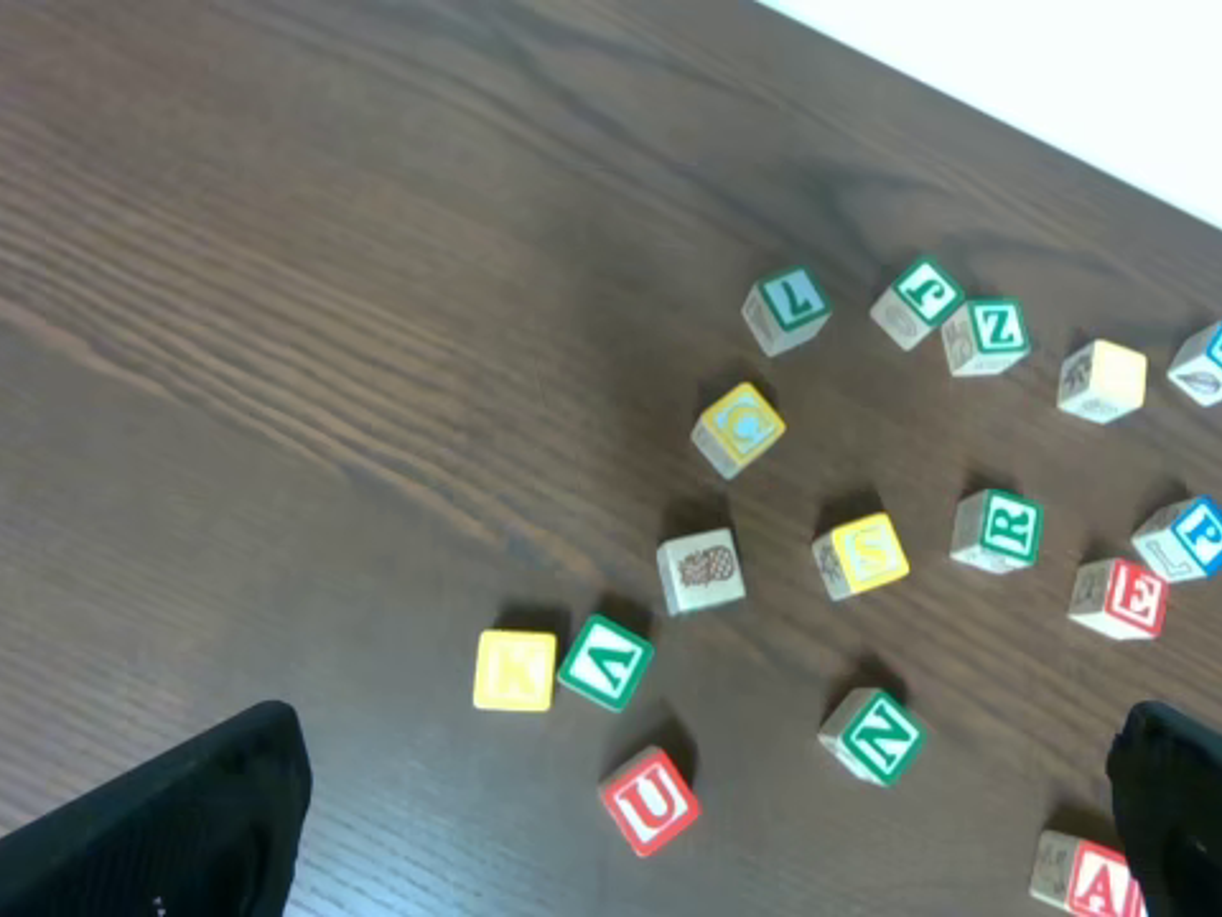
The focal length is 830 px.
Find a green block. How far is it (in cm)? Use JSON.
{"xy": [609, 658], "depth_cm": 34.0}
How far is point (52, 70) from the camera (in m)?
0.399
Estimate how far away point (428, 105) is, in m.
0.429
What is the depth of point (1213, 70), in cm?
42.1
